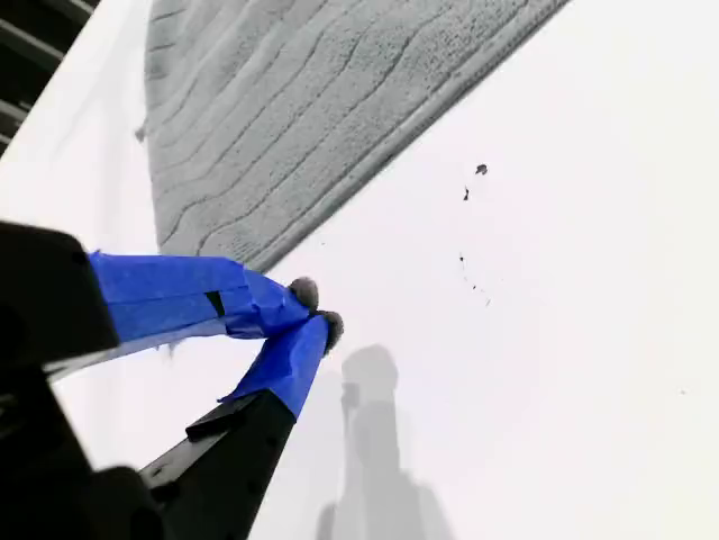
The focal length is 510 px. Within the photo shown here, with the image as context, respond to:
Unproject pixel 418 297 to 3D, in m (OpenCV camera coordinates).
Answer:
(0.017, 0.009, 0.155)

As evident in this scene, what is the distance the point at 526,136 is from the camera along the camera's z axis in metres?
0.146

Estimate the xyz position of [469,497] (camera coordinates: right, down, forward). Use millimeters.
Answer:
(26, 56, 125)

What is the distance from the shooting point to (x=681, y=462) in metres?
0.100

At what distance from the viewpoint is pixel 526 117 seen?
148mm

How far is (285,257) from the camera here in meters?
0.205

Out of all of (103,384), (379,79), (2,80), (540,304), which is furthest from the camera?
(2,80)

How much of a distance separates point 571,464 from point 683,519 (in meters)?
0.023

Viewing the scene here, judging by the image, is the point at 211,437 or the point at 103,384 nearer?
the point at 211,437

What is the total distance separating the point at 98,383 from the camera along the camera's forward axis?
0.274 meters

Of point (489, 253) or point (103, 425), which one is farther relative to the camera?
point (103, 425)

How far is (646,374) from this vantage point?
0.356 feet

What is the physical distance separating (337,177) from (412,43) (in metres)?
0.057

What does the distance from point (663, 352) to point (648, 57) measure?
0.074 metres

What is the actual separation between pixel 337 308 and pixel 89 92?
0.490 meters

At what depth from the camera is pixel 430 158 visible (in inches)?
6.62

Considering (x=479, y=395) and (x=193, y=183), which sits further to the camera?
(x=193, y=183)

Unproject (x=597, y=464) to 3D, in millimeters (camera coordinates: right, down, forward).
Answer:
(50, 42, 110)

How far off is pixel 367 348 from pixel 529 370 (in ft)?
0.176

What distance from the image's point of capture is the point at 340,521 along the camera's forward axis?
14.8 cm

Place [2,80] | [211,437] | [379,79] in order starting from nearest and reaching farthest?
[211,437]
[379,79]
[2,80]

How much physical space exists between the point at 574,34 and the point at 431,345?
0.097m

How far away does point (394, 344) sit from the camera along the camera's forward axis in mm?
155
